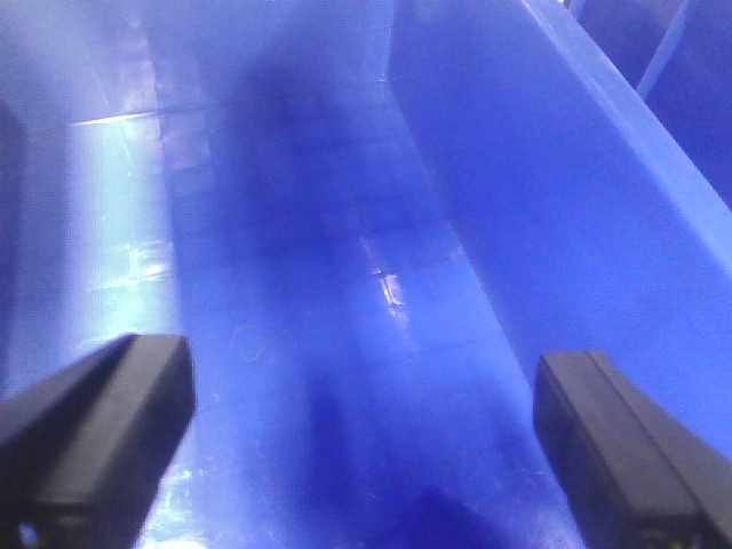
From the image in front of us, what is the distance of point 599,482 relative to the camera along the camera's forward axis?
0.081 metres

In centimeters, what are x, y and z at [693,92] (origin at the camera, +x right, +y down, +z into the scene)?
(20.2, -9.3, 33.8)

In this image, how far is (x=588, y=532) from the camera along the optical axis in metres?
0.086

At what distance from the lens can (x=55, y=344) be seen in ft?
1.093

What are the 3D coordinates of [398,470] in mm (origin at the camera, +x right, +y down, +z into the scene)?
(24, 116, 296)

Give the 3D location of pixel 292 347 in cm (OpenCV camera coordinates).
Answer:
(-3.6, 5.8, 33.5)

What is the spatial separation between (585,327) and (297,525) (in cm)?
16.9

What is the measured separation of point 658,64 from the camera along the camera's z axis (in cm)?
35.8

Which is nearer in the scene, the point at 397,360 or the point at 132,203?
the point at 397,360

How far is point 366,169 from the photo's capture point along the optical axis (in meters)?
0.418

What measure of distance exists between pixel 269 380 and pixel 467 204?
0.532 ft

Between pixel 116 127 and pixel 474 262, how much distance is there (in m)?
0.287

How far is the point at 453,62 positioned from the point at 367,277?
142mm

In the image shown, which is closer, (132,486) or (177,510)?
(132,486)

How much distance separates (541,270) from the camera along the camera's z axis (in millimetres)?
288

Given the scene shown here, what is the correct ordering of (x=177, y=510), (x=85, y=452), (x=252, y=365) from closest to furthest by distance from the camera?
(x=85, y=452)
(x=177, y=510)
(x=252, y=365)

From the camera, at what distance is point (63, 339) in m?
0.336

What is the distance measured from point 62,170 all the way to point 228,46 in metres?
0.150

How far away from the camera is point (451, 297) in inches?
13.97

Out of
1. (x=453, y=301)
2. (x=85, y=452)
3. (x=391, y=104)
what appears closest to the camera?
(x=85, y=452)

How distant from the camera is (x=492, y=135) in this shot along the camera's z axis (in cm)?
31.0

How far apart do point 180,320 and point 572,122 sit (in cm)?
24.4

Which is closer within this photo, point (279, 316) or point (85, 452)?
point (85, 452)
